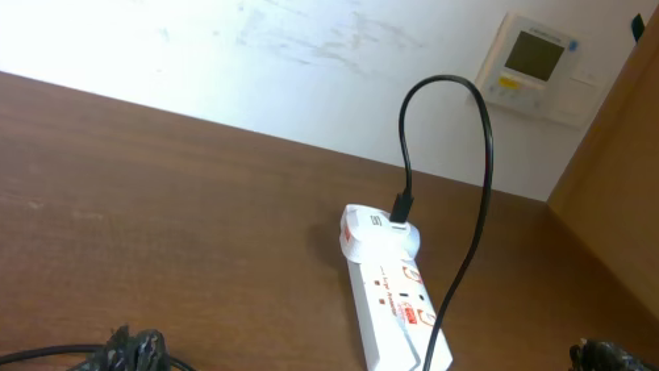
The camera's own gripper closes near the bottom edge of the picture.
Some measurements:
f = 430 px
### Sideways, where's the socket near (393,308) compared to the fingertips?
1.3 cm right.

### What forward advance puts the fingertips level with the socket near (393,308)?
20.7 cm.

